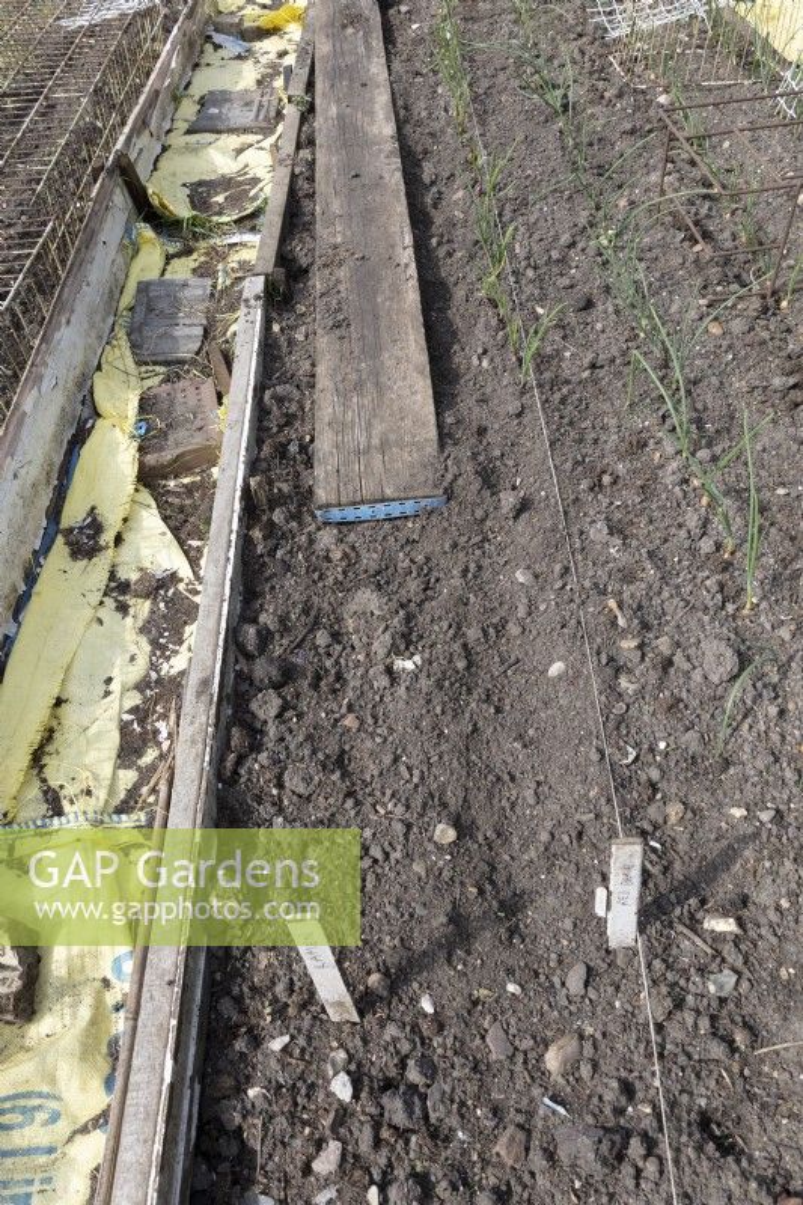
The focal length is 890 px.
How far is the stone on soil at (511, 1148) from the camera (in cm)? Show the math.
Edges: (511, 1125), (511, 1167)
True span ≈ 8.0 cm
Span in pixels = 1167 - 1125 = 42 px
Distance = focal length × true span / span in pixels = 890 × 8.0 / 42 = 169.5 cm
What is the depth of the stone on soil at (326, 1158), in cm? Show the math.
Edges: (340, 1142), (317, 1175)
True span ≈ 7.9 cm
Span in pixels = √((340 - 317)² + (1175 - 1142)²) = 40 px
Distance = focal length × true span / span in pixels = 890 × 7.9 / 40 = 175.8 cm
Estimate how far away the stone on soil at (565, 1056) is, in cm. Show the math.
Edges: (579, 1037), (547, 1071)
True span ≈ 9.6 cm
Span in pixels = √((579 - 547)² + (1071 - 1037)²) = 47 px
Distance = focal length × true span / span in pixels = 890 × 9.6 / 47 = 181.8 cm
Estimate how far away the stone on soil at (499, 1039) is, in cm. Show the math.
Edges: (492, 1023), (509, 1058)
True span ≈ 8.0 cm
Span in pixels = √((509 - 492)² + (1058 - 1023)²) = 39 px
Distance = focal length × true span / span in pixels = 890 × 8.0 / 39 = 182.6 cm
